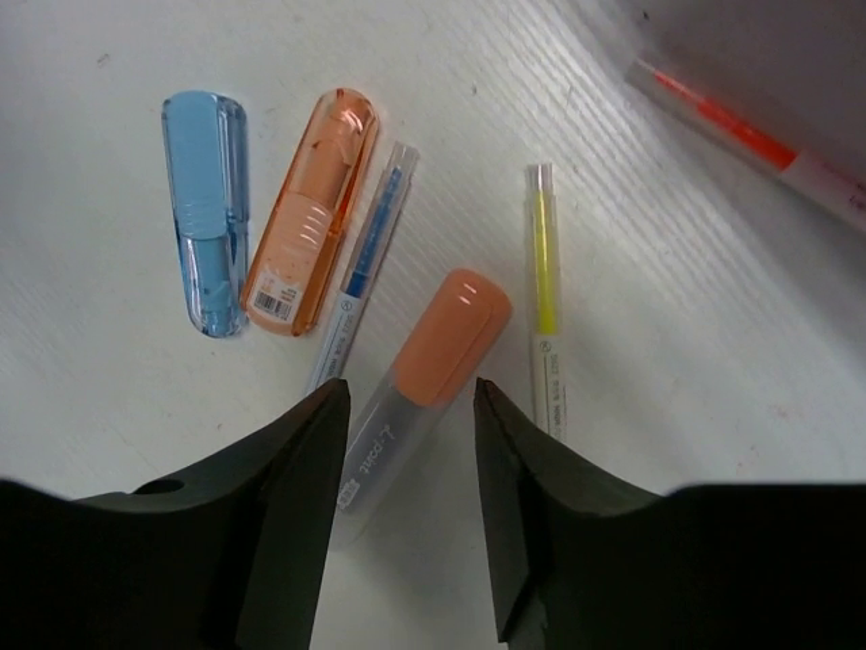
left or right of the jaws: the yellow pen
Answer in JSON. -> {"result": "right"}
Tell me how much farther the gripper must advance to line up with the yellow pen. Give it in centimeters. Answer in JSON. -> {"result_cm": 2.0}
